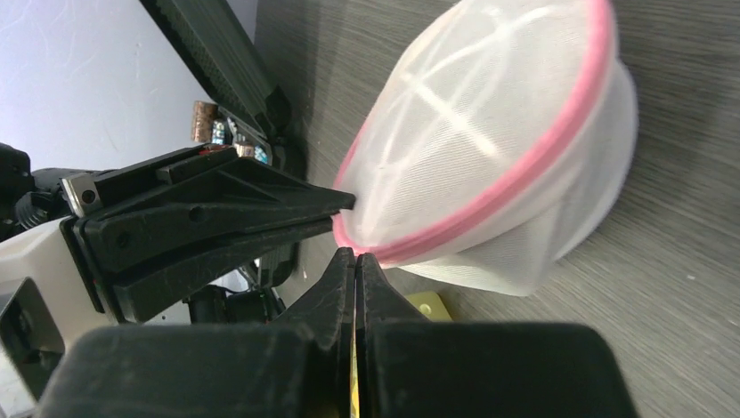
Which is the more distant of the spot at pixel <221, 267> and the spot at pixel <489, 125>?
spot at pixel <221, 267>

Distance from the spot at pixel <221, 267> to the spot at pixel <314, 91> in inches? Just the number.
13.0

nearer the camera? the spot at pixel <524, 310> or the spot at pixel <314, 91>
spot at pixel <524, 310>

